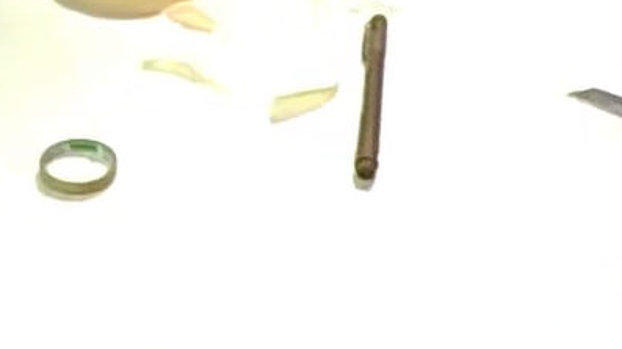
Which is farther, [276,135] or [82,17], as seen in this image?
[82,17]

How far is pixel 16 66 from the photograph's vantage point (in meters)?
0.57

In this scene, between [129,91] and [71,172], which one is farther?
[129,91]

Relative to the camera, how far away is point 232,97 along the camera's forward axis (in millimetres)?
567

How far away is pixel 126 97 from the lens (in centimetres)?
56.8

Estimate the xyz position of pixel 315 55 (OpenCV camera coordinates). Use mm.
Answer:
(2, -61, 595)

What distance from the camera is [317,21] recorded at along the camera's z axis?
63.6 cm

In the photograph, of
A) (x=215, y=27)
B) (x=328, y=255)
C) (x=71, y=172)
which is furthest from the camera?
(x=215, y=27)

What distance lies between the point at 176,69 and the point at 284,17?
0.08m

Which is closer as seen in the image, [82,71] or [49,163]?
[49,163]

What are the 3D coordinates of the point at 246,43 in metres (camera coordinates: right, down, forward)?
(-0.034, -0.069, 0.600)

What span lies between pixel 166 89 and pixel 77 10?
0.298 ft

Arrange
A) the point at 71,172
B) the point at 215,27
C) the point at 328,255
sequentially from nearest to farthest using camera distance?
the point at 71,172 → the point at 328,255 → the point at 215,27

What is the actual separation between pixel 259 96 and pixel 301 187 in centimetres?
5.1

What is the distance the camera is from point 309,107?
0.56 meters

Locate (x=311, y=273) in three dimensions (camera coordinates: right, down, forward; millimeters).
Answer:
(0, 47, 547)

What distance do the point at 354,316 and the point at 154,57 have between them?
0.17m

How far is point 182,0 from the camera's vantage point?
0.62 m

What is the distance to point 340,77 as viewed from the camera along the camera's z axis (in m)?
0.58

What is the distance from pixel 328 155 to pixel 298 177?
1.8cm

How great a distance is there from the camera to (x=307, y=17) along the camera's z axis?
0.64 m

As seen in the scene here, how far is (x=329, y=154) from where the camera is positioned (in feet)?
1.84

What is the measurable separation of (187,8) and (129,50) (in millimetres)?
46
